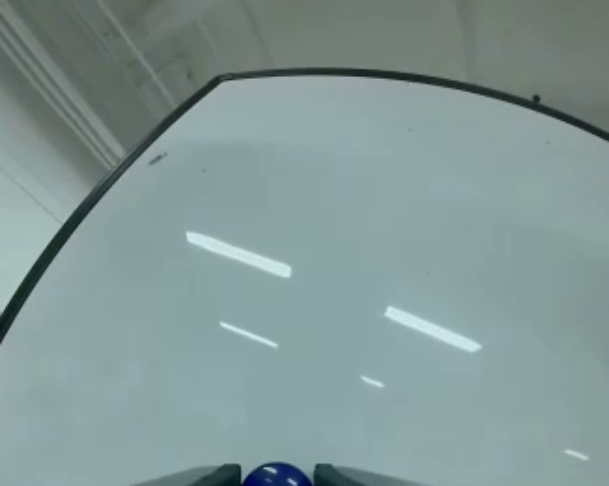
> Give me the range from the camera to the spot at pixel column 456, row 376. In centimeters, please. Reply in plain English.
The distance between the lens and the spot at pixel column 456, row 376 is 10.6 cm.
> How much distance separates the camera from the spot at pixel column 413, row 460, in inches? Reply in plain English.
The spot at pixel column 413, row 460 sits 3.3 in from the camera.
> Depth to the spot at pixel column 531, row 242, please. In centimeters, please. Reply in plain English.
The spot at pixel column 531, row 242 has a depth from the camera of 15.4 cm.
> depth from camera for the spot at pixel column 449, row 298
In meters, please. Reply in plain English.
The depth of the spot at pixel column 449, row 298 is 0.133 m.
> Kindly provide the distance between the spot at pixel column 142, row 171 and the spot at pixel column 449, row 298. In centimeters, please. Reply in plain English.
The vector from the spot at pixel column 142, row 171 to the spot at pixel column 449, row 298 has a length of 27.2 cm.
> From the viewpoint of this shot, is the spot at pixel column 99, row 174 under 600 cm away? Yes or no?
Yes.
